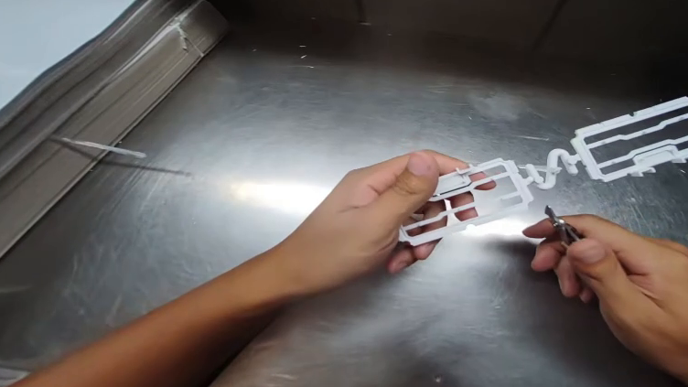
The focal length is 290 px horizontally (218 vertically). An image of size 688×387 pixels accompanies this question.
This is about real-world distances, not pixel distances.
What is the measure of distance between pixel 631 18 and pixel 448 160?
436mm

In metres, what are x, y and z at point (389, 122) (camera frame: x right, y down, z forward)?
(0.049, -0.107, 0.322)

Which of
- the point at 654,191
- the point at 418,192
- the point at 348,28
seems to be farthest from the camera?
the point at 348,28

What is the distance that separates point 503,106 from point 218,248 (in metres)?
0.354

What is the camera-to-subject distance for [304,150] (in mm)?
330

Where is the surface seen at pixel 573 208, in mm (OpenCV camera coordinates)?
(230, 26, 257)

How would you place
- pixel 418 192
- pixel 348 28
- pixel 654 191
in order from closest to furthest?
1. pixel 418 192
2. pixel 654 191
3. pixel 348 28

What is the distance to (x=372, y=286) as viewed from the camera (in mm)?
276

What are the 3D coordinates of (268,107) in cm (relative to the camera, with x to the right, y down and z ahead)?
(-8.7, -13.5, 35.8)

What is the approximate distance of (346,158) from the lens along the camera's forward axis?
31.8 cm

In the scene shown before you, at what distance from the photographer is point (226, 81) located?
384 mm

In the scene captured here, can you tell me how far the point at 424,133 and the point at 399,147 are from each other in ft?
0.123

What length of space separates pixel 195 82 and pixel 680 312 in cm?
51.6

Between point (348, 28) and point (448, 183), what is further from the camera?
point (348, 28)

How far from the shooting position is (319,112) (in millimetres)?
343

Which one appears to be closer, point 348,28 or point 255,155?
point 255,155

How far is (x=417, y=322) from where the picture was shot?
258mm

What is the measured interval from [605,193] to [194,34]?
53.8 cm

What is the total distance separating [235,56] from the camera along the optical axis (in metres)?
0.397

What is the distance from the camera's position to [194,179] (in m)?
0.345

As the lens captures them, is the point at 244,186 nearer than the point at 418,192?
No

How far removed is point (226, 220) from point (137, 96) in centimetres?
20.5

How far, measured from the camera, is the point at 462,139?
0.299 m
